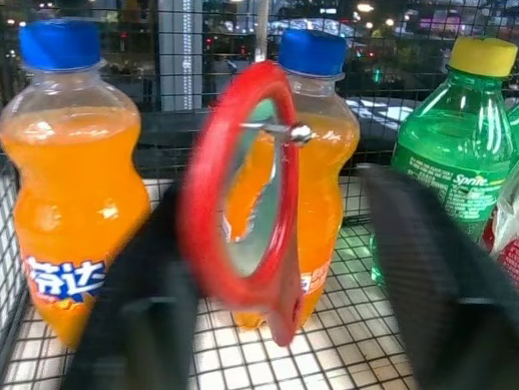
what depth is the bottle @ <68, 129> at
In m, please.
0.150 m

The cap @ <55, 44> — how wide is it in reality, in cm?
2.0 cm

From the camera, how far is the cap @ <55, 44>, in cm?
14.9 cm

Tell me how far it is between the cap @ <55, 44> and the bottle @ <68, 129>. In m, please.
0.033 m

